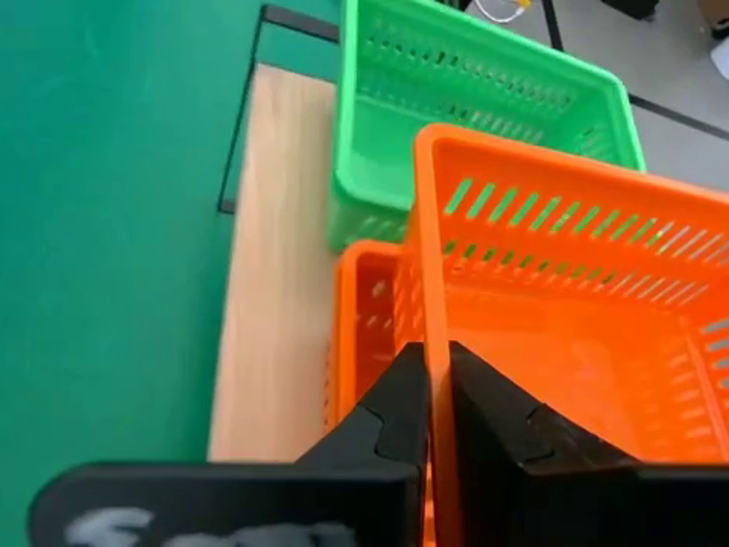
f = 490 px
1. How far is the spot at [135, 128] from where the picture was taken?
I'd say 375 mm.
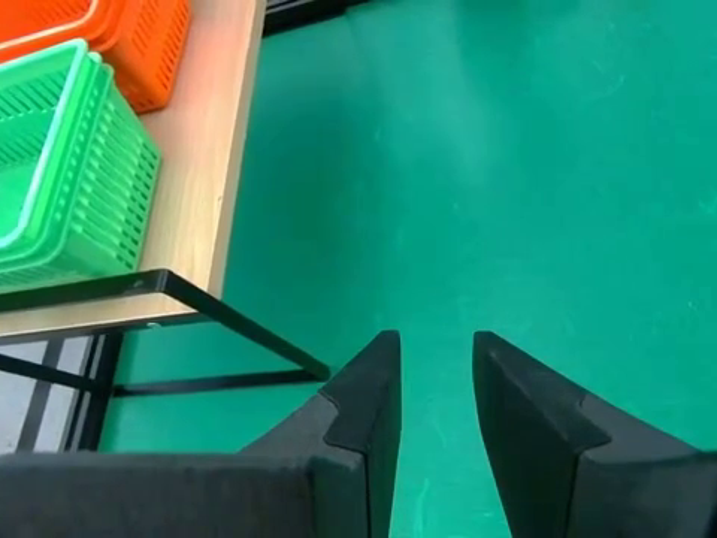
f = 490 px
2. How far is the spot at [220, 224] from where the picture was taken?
I'd say 262 mm.
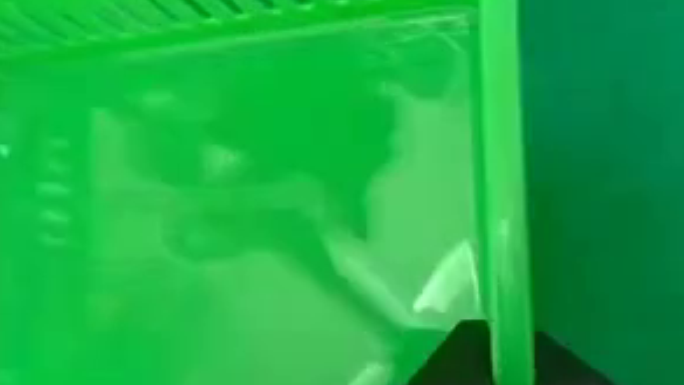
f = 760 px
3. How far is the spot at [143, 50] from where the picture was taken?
I'd say 224 mm.
